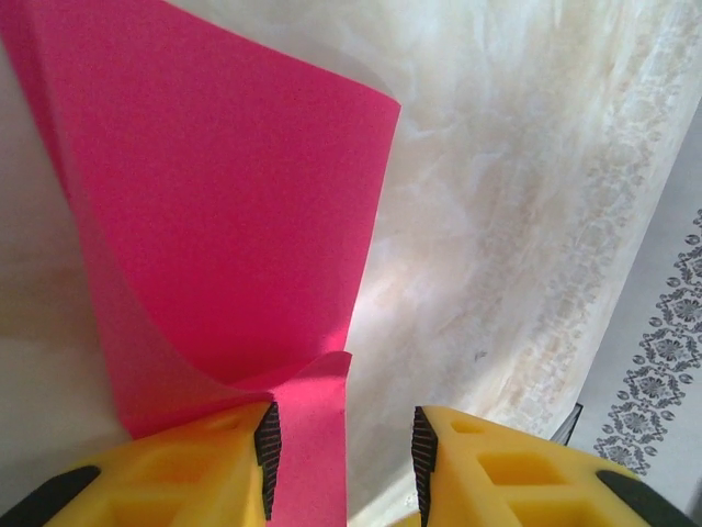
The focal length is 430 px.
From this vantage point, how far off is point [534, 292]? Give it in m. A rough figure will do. about 0.25 m
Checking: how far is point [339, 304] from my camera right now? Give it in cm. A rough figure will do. about 11 cm
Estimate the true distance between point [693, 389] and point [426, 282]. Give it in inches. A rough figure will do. about 24 in
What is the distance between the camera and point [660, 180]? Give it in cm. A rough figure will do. about 47 cm
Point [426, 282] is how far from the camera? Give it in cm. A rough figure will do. about 14 cm
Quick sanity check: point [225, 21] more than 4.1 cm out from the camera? yes
